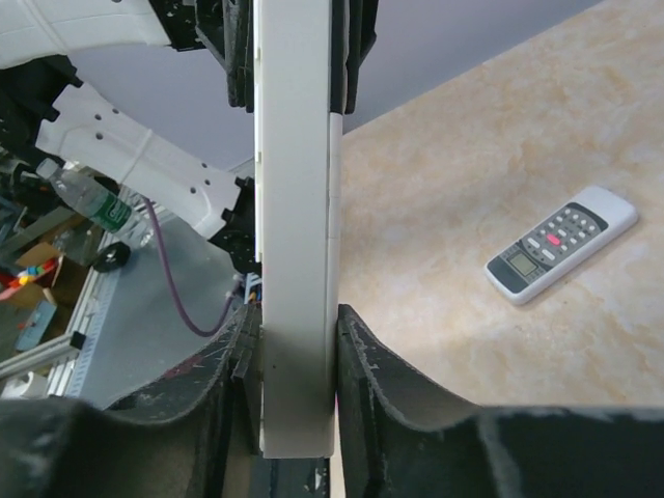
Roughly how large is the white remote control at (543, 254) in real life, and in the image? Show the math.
Real size ≈ 13.4 cm
Opposite edges: (498, 289), (620, 198)
Size in the image = sqrt((620 - 498)^2 + (289 - 198)^2) = 152 px
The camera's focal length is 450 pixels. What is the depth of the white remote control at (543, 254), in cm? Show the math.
Depth = focal length * real size / size in the image = 450 * 13.4 / 152 = 39.7 cm
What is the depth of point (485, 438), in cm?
3.3
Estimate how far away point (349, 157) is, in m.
0.685
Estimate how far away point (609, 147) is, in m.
0.448
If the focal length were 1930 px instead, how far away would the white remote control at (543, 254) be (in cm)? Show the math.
Depth = focal length * real size / size in the image = 1930 * 13.4 / 152 = 170.1 cm
